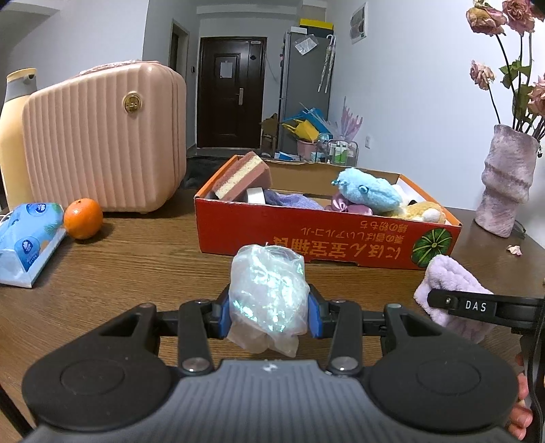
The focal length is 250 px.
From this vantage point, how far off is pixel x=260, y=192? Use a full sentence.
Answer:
Pixel x=260, y=192 is at a depth of 31.8 cm.
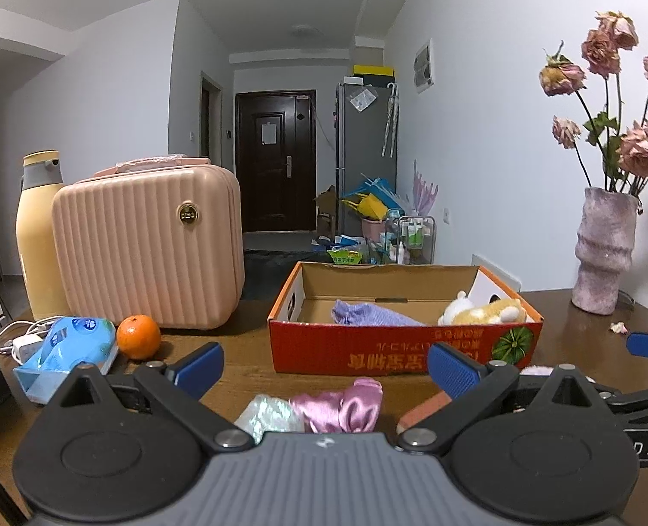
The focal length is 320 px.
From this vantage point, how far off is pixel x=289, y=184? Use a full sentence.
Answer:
Pixel x=289, y=184 is at a depth of 466.5 cm.
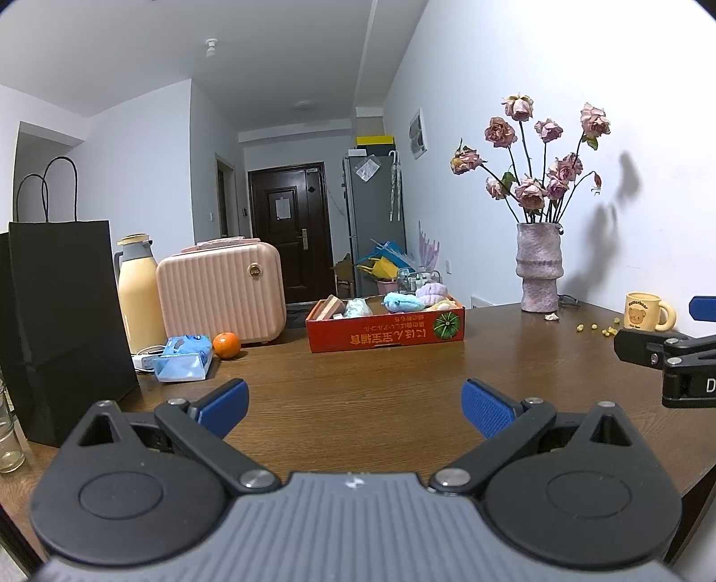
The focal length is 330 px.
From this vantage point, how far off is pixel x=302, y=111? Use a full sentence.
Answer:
Pixel x=302, y=111 is at a depth of 395.4 cm.
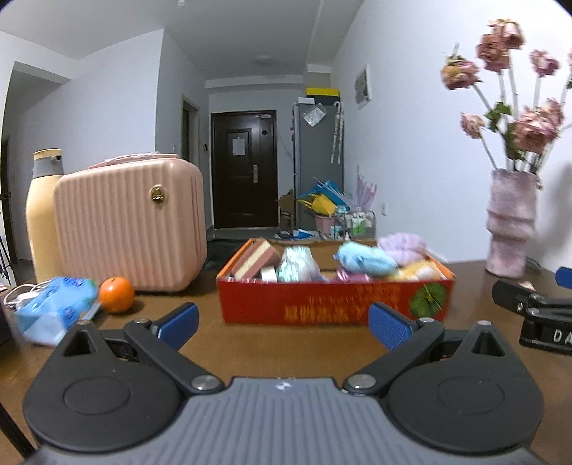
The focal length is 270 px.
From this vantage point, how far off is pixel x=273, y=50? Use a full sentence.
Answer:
Pixel x=273, y=50 is at a depth of 301.6 cm.
